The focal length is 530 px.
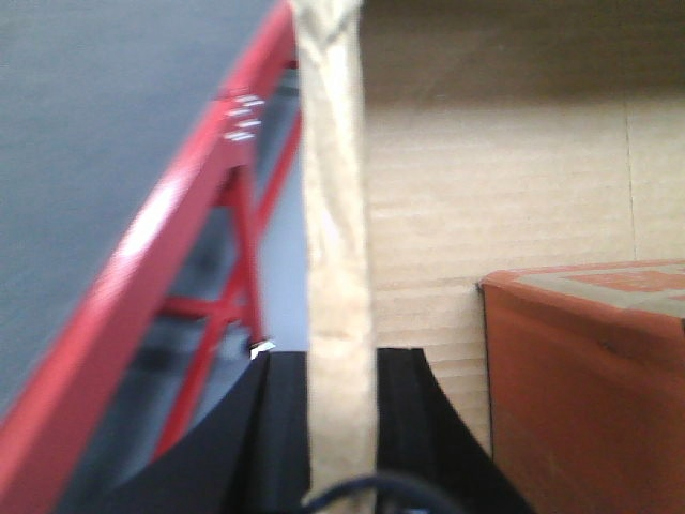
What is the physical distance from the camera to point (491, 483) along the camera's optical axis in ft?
0.230

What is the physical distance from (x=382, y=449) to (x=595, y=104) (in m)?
0.241

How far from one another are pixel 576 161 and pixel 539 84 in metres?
0.042

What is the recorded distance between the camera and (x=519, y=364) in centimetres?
22.8

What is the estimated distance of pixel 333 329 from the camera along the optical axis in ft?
0.265

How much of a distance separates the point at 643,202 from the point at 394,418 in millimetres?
234

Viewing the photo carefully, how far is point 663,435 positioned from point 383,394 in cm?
11.1

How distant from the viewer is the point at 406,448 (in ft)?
0.257

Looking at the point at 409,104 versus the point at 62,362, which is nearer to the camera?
the point at 409,104

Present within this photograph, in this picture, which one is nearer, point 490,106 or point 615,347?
point 615,347

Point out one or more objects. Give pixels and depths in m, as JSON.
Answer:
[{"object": "orange-brown box", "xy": [584, 375], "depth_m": 0.188}]

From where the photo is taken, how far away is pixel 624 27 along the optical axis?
26.5 centimetres

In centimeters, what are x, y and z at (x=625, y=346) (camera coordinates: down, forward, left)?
(3.4, 16.2, -9.1)

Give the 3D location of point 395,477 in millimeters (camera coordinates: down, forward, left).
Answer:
(33, 73, -9)

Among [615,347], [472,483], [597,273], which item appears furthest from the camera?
[597,273]

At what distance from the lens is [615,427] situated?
0.175 m

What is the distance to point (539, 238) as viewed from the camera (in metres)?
0.259

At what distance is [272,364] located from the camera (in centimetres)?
10.4
